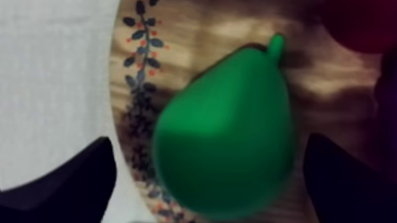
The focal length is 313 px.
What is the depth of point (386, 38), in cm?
12.7
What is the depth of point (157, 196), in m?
0.171
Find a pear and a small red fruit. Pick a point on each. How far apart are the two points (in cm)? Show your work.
Pear: pixel (224, 137), depth ~ 11.8 cm
Small red fruit: pixel (367, 3), depth ~ 12.0 cm
Difference across the image ~ 8.2 cm
Depth difference = 12.0 - 11.8 = 0.2 cm
Straight-line distance = sqrt(difference across the image**2 + depth difference**2) = sqrt(8.2**2 + 0.2**2) = 8.2 cm
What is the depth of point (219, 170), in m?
0.119
